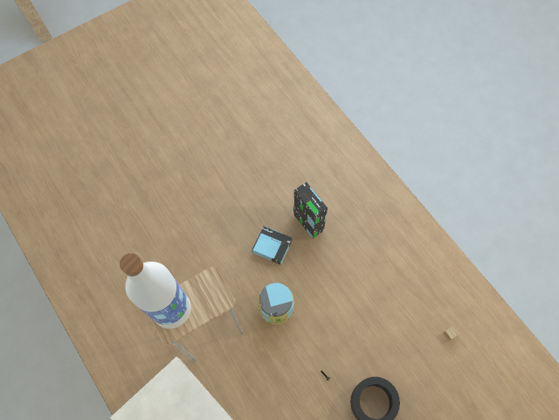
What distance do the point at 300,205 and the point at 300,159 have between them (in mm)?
221

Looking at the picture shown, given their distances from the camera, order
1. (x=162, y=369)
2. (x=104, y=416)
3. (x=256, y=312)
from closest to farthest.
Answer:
(x=162, y=369) < (x=256, y=312) < (x=104, y=416)

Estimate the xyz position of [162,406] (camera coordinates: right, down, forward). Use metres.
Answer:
(-0.263, 0.443, 1.260)

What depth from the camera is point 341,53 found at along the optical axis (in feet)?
8.292

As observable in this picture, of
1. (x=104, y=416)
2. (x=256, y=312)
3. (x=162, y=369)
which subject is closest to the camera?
(x=162, y=369)

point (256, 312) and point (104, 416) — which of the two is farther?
point (104, 416)

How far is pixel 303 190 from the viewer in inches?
52.71

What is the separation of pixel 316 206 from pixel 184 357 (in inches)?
19.08

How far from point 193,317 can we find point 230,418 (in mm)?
316

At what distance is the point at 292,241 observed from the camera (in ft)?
4.783

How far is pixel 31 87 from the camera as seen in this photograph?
5.445ft

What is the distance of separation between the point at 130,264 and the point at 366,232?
797 millimetres

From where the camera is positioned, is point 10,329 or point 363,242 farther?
point 10,329

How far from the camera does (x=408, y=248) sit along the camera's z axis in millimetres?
1445

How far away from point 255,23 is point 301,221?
2.275 ft

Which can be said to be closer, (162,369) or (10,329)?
(162,369)

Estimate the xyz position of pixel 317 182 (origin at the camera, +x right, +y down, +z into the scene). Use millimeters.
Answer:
(105, -76, 1524)

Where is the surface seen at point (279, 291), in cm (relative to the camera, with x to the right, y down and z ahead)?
(-0.1, 19.3, 130.8)

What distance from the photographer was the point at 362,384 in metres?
1.270

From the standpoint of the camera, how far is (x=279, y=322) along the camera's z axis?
53.03 inches

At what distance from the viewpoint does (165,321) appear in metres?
1.008

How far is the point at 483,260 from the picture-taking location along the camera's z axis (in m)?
2.135

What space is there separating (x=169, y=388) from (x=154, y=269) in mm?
507
